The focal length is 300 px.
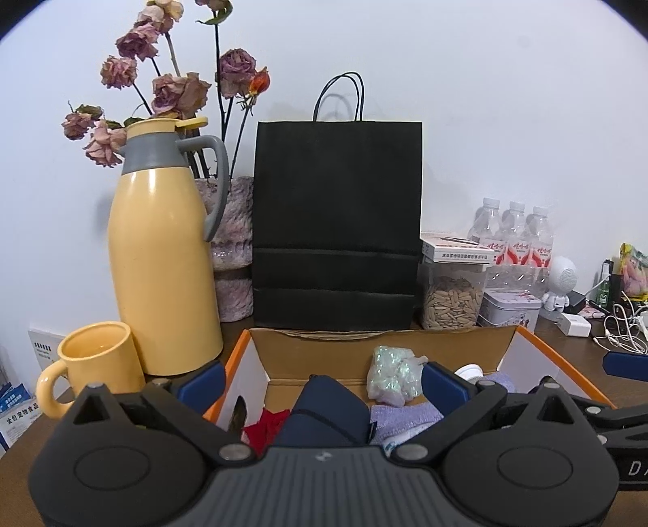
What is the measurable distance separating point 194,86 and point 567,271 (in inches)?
28.73

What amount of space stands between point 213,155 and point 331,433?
18.97 inches

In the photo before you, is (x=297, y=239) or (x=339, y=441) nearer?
(x=339, y=441)

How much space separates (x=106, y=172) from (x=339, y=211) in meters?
0.562

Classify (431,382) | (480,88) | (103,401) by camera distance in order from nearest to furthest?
(103,401)
(431,382)
(480,88)

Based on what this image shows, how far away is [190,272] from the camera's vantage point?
0.326m

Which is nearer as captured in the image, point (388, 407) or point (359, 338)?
point (388, 407)

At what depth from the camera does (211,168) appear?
479mm

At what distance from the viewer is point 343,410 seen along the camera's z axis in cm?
23.1

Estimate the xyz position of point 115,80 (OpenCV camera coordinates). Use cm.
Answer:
(-33.7, -34.0, 30.0)

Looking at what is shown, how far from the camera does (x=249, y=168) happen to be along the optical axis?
0.517 m

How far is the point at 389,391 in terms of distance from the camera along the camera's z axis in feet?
0.904

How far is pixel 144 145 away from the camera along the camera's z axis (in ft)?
0.895

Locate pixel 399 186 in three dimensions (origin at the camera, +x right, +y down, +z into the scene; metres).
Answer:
(0.107, -0.153, 0.405)

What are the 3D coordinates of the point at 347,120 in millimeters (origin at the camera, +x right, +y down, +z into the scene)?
(41, -311, 481)

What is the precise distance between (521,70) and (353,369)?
0.687 meters

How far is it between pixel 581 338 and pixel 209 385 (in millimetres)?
619

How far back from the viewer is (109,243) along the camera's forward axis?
0.948 ft

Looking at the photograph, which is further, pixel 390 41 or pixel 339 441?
pixel 390 41

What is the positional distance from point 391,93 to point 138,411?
1.915 ft

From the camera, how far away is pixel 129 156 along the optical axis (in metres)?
0.276

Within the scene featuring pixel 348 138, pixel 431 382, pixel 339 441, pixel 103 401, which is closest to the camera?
pixel 103 401

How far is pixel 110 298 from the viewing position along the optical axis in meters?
0.621
